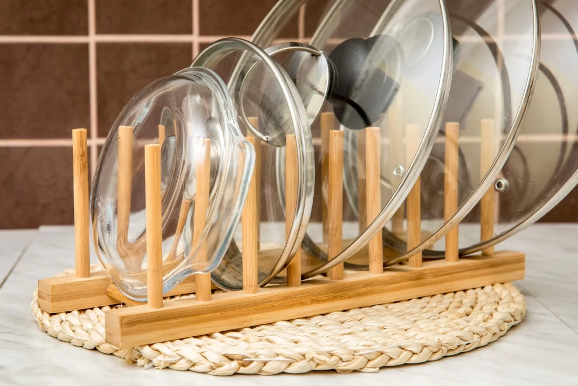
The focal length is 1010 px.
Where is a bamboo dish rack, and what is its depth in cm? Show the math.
Location: (294, 290)
Endpoints: (38, 283), (492, 224)
Apparent span = √((492 - 38)² + (283 - 224)²) = 458 px
True span ≈ 34.7 cm
Depth = focal length · true span / apparent span = 1010 · 34.7 / 458 = 76.5 cm
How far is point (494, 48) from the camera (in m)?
0.802
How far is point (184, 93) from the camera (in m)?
0.725
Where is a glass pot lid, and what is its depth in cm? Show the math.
Location: (280, 131)
Endpoints: (252, 43), (274, 274)
Apparent span = √((274 - 252)² + (274 - 43)²) = 232 px
True span ≈ 17.3 cm
Depth = focal length · true span / apparent span = 1010 · 17.3 / 232 = 75.3 cm
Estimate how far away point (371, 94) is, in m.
0.787
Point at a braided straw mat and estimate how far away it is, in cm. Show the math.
Location: (315, 335)
Endpoints: (42, 328), (520, 321)
Apparent span = √((520 - 42)² + (328 - 321)²) = 478 px
True span ≈ 34.0 cm
Depth = focal length · true span / apparent span = 1010 · 34.0 / 478 = 71.8 cm
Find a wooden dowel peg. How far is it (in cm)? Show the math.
Location: (153, 225)
Endpoints: (151, 144), (154, 308)
Apparent span = √((154 - 151)² + (308 - 144)²) = 164 px
True span ≈ 10.9 cm
Depth = focal length · true span / apparent span = 1010 · 10.9 / 164 = 67.1 cm
